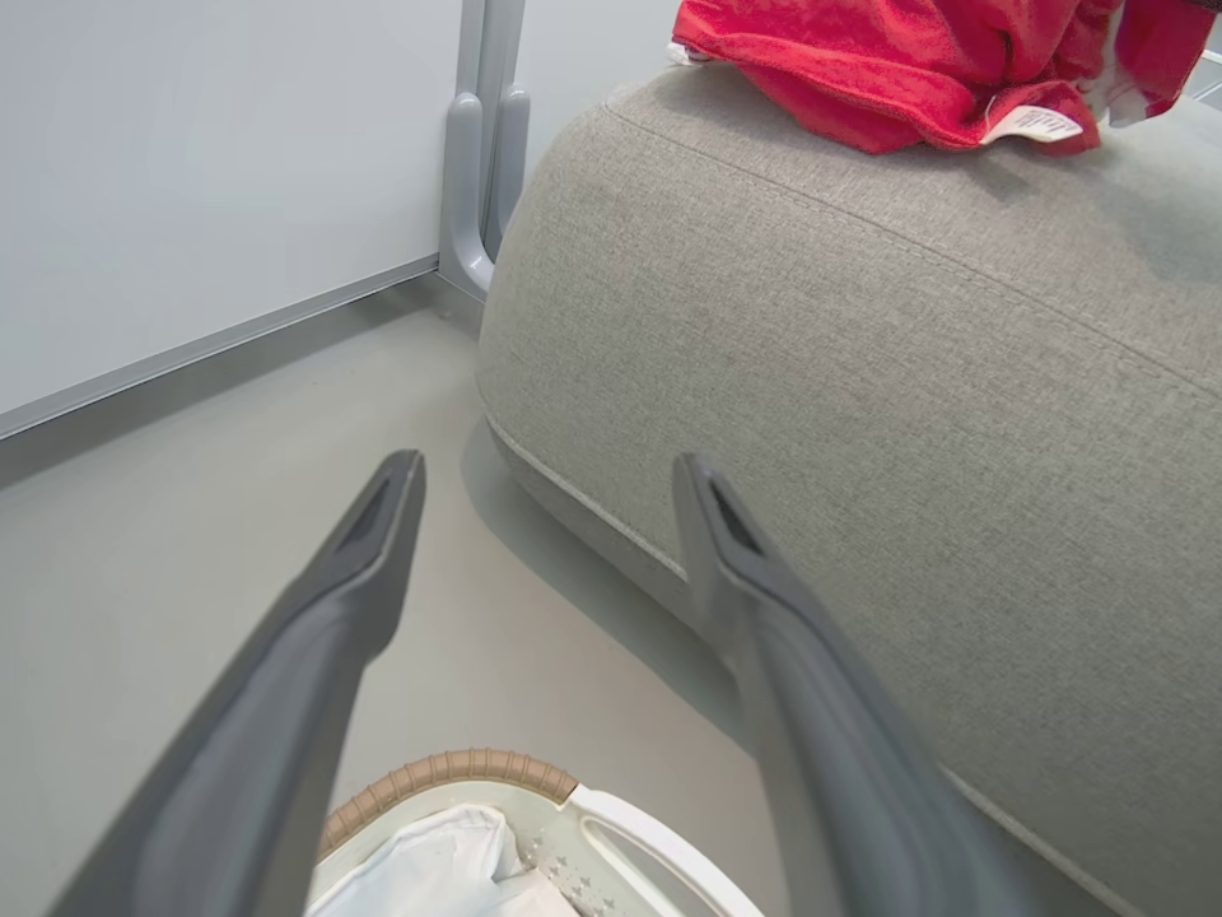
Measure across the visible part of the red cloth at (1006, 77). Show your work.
True size: about 19.8 cm
Edge pixels: (747, 77), (1186, 77)
Apparent size = 1186 - 747 = 439 px
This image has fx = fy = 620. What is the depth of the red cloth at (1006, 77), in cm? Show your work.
Depth = focal length * true size / apparent size = 620 * 19.8 / 439 = 28.0 cm
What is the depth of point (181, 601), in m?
0.421
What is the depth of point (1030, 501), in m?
0.238
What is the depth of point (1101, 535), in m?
0.227
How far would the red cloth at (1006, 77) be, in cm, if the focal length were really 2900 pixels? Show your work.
Depth = focal length * true size / apparent size = 2900 * 19.8 / 439 = 130.8 cm
